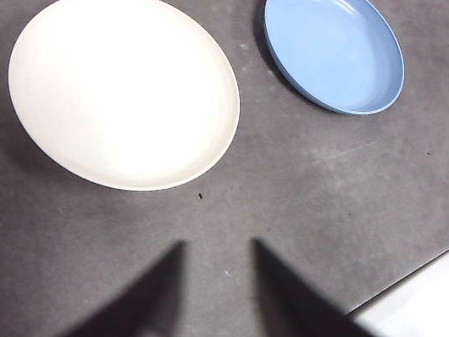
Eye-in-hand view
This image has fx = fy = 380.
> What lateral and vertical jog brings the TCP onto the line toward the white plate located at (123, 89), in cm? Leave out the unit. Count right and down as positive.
(-9.2, -0.5)
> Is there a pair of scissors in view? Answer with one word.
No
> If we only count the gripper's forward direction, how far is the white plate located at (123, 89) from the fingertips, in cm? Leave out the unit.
25.7
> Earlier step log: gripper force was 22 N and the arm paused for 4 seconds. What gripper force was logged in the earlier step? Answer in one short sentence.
The logged gripper force was 22 N.
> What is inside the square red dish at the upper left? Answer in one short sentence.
The dish at the upper left is round and white, not square and red, and it is empty.
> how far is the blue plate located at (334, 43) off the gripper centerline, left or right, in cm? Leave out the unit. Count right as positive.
14.5
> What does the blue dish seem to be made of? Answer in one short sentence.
It seems to be made of smooth plastic.
